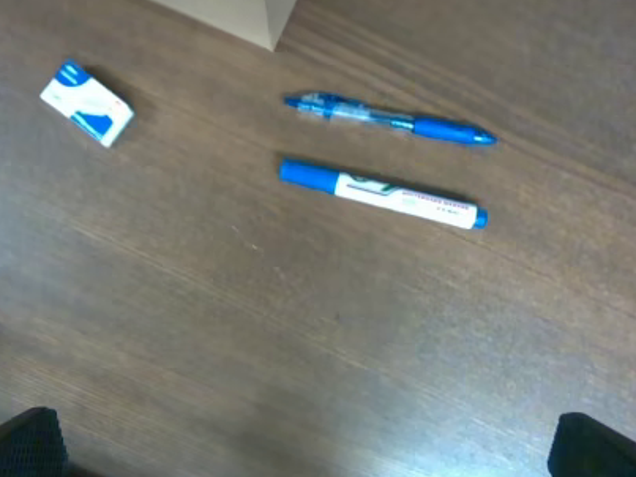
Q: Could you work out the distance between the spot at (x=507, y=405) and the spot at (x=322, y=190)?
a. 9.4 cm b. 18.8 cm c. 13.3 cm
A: b
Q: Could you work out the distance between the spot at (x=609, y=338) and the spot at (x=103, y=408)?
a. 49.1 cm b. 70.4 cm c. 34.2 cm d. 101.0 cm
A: c
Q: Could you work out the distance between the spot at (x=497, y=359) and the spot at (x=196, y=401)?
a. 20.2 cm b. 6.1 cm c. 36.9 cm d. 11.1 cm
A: a
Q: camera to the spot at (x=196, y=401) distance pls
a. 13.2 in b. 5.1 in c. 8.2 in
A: a
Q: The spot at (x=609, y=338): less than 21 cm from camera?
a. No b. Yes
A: a
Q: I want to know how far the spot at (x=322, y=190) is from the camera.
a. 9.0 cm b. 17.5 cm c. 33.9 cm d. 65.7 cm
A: c
